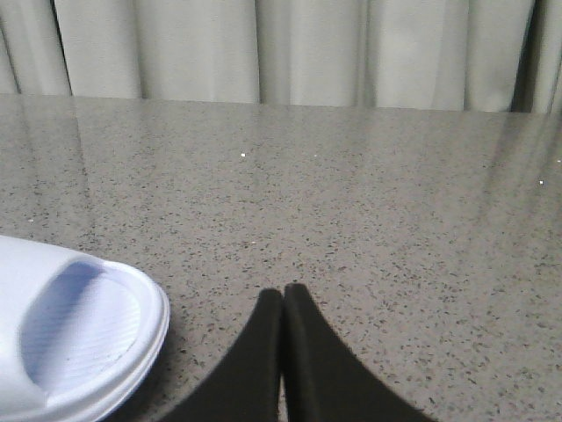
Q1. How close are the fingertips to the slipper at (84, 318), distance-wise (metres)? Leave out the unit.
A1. 0.127

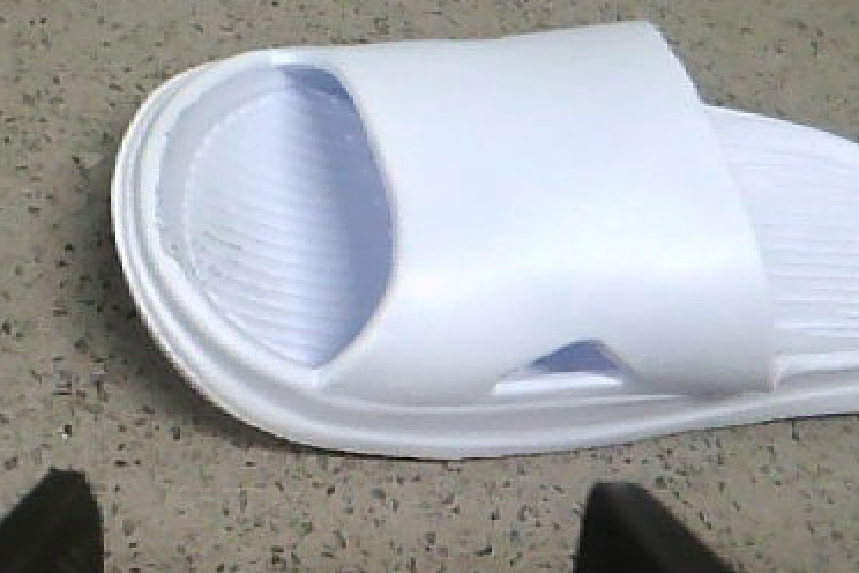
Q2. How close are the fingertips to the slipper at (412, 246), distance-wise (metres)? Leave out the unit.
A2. 0.099

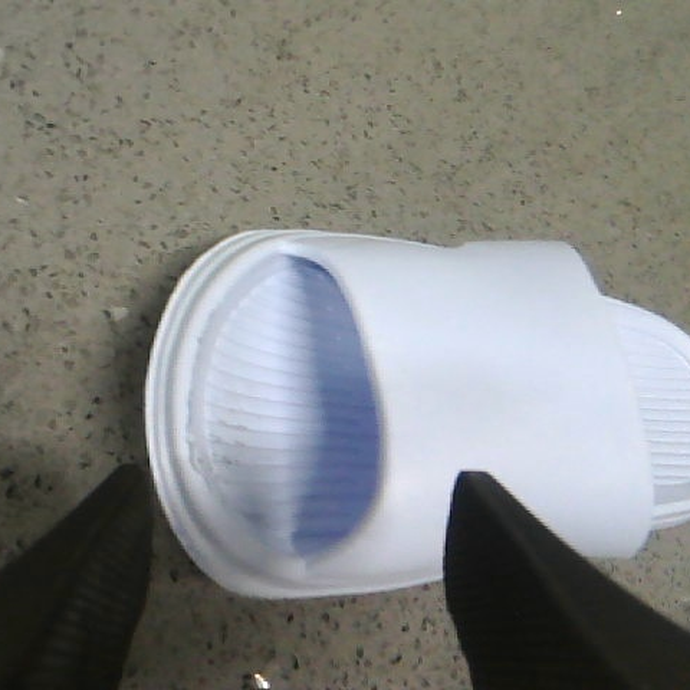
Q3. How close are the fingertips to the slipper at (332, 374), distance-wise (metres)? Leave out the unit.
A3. 0.062

